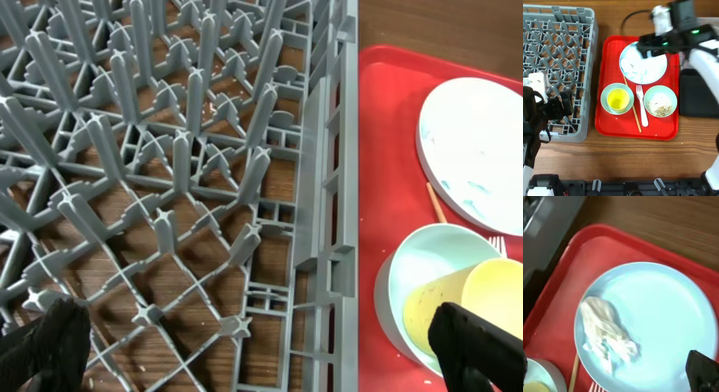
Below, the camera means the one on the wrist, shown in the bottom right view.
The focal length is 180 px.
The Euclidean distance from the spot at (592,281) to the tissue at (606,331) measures 3 inches.
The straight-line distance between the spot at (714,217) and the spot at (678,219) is 2 inches.
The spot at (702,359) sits 3 inches from the camera.
